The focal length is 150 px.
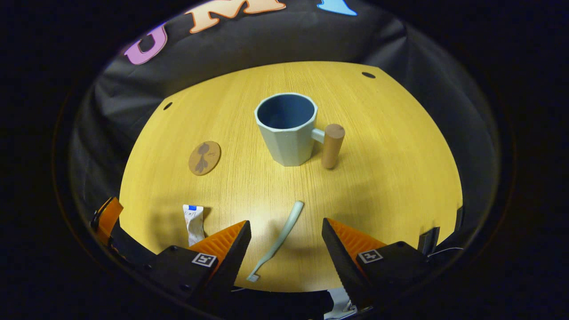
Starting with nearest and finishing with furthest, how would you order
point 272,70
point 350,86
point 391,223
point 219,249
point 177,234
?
point 219,249, point 391,223, point 177,234, point 350,86, point 272,70

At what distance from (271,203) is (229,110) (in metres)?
0.284

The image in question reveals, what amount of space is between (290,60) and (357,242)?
67.6 cm

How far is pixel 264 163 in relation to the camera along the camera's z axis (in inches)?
9.96

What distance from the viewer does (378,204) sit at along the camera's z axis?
19.2 centimetres

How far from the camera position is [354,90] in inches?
12.77

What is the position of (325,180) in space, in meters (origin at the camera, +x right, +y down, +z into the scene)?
(0.066, 0.031, 0.225)

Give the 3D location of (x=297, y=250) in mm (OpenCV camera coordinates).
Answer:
(19, 149, 179)

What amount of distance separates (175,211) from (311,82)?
517 mm

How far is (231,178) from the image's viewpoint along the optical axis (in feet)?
0.812

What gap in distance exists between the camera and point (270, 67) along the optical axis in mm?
437

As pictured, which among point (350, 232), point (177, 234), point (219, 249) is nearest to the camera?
point (219, 249)

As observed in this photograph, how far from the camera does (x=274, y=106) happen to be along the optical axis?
191 mm

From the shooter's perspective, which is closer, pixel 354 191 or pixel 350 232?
pixel 350 232

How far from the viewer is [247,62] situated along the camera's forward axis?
17.39 inches

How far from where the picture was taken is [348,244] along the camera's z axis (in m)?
0.091

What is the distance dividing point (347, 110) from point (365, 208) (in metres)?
0.242

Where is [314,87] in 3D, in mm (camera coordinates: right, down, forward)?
(83, -238, 338)

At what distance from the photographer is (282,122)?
0.745 ft

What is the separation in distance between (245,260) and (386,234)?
0.239 m

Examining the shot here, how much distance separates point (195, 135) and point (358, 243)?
399 mm

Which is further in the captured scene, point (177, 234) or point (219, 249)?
point (177, 234)

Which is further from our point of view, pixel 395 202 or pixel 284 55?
pixel 284 55
